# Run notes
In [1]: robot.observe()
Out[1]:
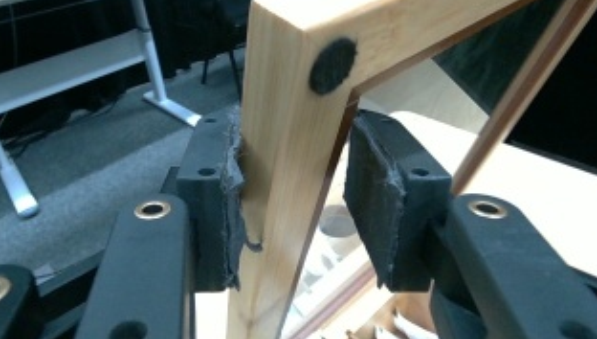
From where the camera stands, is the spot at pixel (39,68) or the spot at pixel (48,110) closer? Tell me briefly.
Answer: Pretty sure it's the spot at pixel (39,68).
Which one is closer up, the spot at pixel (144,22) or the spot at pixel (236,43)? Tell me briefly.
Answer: The spot at pixel (144,22) sits closer.
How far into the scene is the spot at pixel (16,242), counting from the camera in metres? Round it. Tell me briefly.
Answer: Depth: 1.3 meters.
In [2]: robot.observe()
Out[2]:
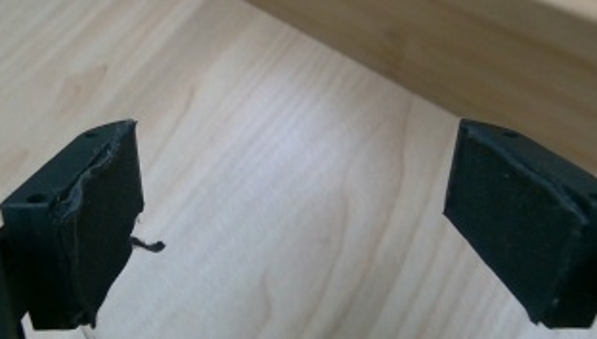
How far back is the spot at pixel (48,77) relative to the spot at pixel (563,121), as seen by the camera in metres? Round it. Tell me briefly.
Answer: The spot at pixel (48,77) is 0.1 meters farther back.
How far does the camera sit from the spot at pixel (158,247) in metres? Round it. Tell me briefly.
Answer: About 0.2 meters.
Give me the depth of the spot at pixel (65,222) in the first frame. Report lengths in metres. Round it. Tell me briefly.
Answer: Depth: 1.4 meters.
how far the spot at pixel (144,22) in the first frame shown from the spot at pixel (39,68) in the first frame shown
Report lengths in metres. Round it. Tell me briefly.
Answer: They're about 0.5 meters apart.
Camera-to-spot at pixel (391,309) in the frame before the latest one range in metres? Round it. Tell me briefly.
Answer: It's about 0.3 meters away.
